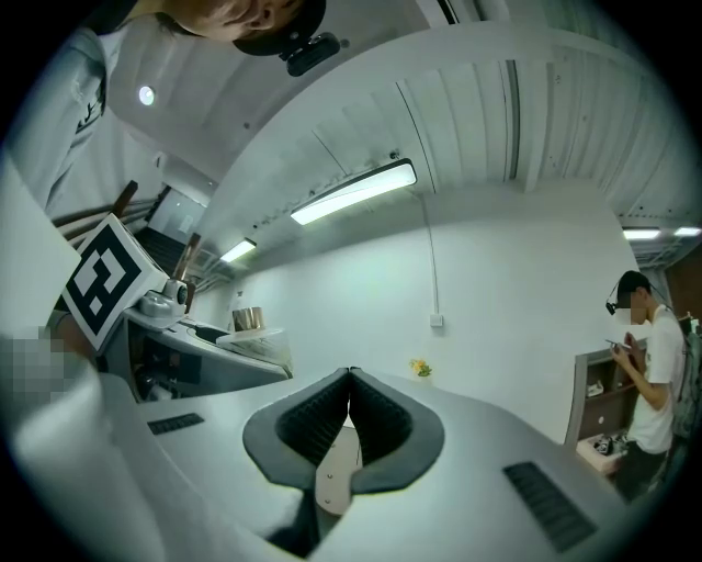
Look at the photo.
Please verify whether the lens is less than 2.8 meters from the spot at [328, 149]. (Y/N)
Y.

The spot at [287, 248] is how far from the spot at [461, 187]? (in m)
2.34

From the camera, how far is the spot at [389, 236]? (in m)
1.53

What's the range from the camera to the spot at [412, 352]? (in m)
1.07

